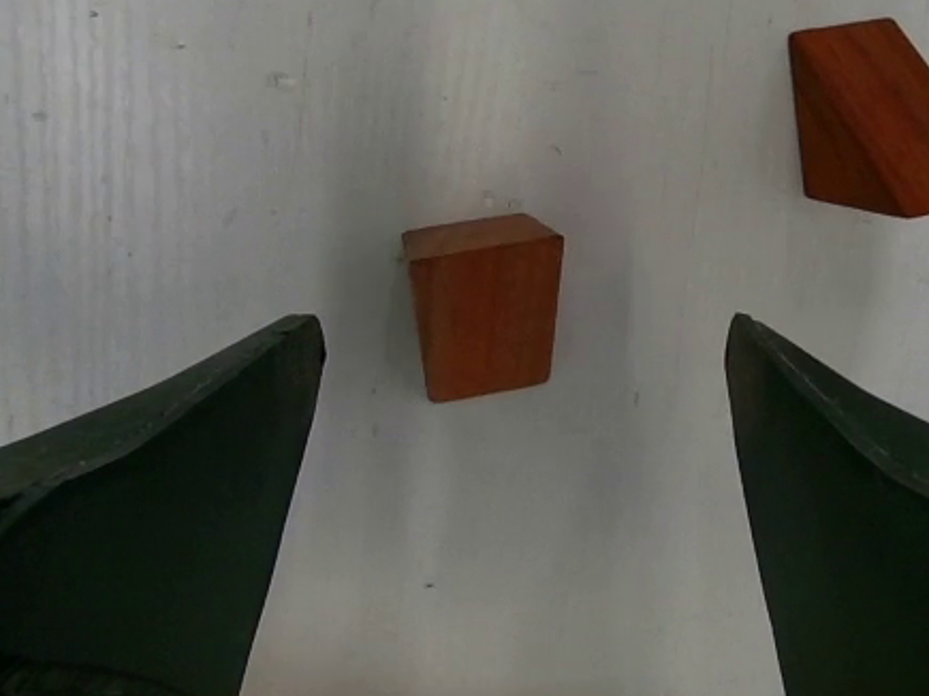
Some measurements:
(1) From the wrist camera's view, if the gripper slides right, is it moving toward or away from the red wedge? Return JSON.
Solution: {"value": "toward"}
(2) On a slide of this picture viewed from its printed side, which way from the red wedge is the small red block seen at (485,304), right or left? Return JSON.
Solution: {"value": "left"}
